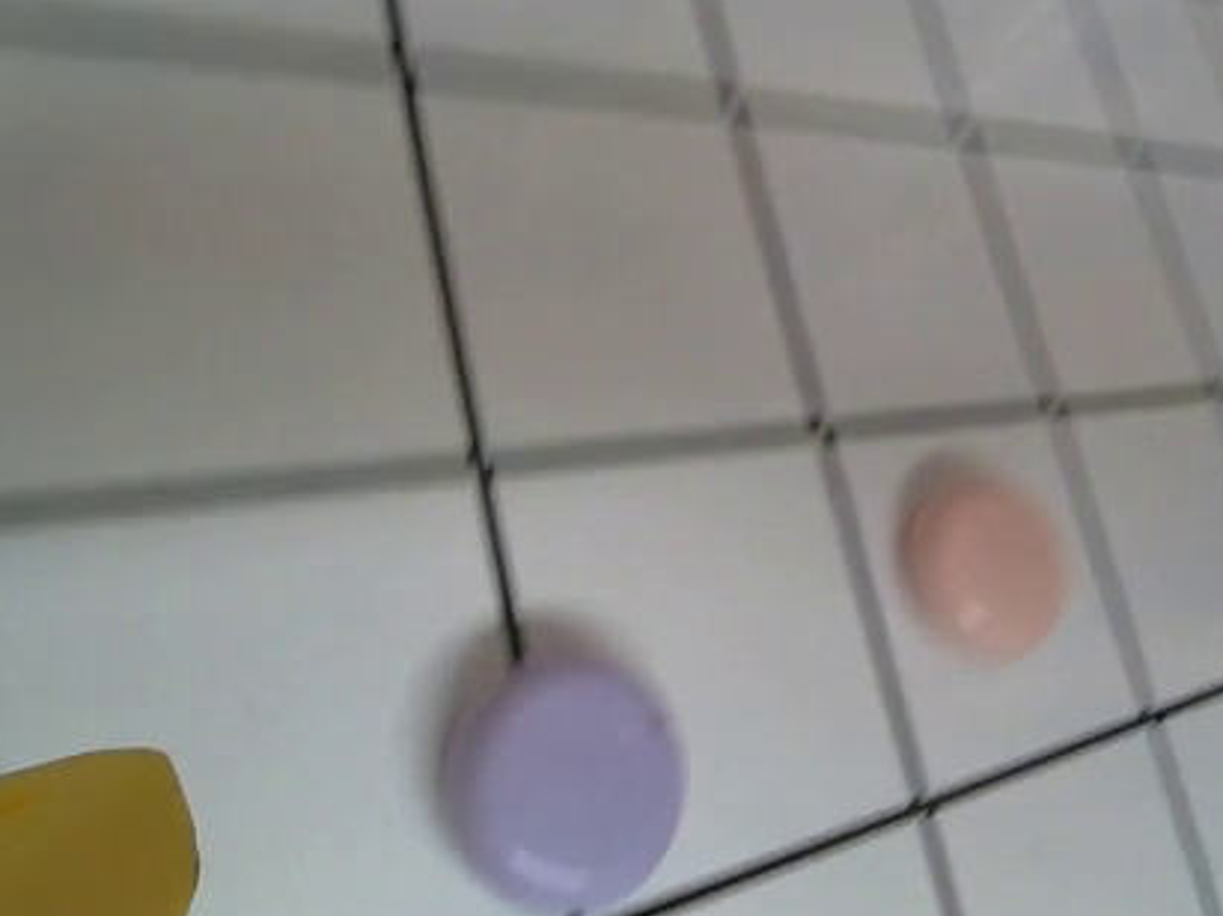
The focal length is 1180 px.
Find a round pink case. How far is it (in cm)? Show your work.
Position in the image: (980, 554)
Opposite edges: (918, 500), (1049, 630)
Apparent size = sqrt((1049 - 918)**2 + (630 - 500)**2) = 185 px
True size ~ 5.0 cm
Depth = focal length * true size / apparent size = 1180 * 5.0 / 185 = 31.9 cm
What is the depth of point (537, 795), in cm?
23.2
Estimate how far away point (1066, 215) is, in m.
0.425
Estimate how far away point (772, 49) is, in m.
0.363
